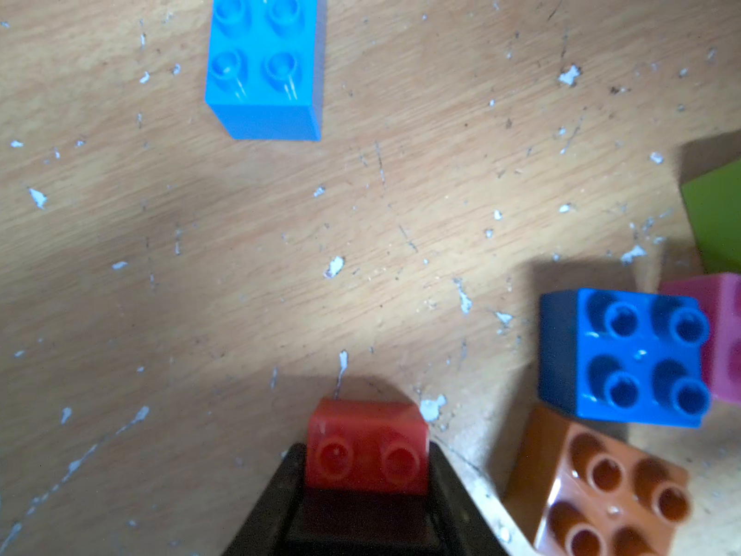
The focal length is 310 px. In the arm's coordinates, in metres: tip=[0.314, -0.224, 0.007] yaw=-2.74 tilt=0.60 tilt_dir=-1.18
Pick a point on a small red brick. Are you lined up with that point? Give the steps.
Small red brick: pixel (367, 433)
Going straight down, the gripper lands at: (358, 457)
Error right in the picture ≈ 0.002 m
Error up in the picture ≈ 0.011 m
Picture right, in the arm's axes = (cos(yaw), sin(yaw)) = (cos(-2.74), sin(-2.74)) = (-0.920, -0.391)
Picture up, in the arm's axes = (-sin(yaw), cos(yaw)) = (0.391, -0.920)
Move = error right × picture right + error up × picture up = 0.002 × (-0.920, -0.391) + 0.011 × (0.391, -0.920) = (0.002, -0.011) m
Goal = tip + move = (0.314, -0.224) + (0.002, -0.011) = (0.316, -0.235) m
Distance to move = √(0.002² + (-0.011)²) = 0.011 m
Lined up (within 0.02 m)? 0.011 < 0.02, so yes
